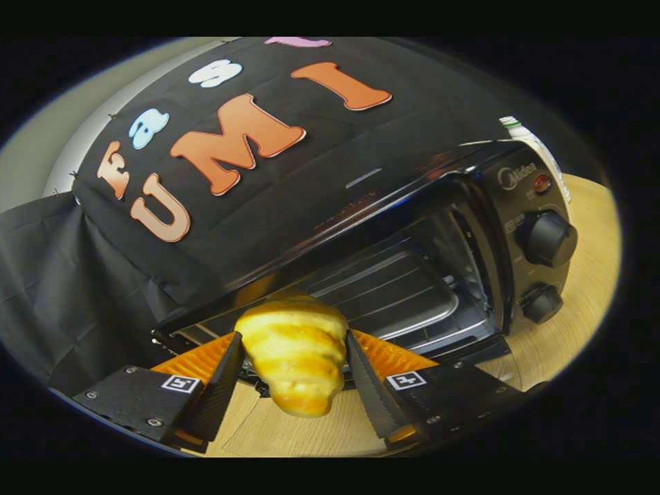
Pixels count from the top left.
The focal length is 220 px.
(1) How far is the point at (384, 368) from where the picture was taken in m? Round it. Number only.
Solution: 0.09
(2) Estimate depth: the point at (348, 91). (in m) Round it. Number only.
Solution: 0.46
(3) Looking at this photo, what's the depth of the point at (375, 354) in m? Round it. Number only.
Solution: 0.11
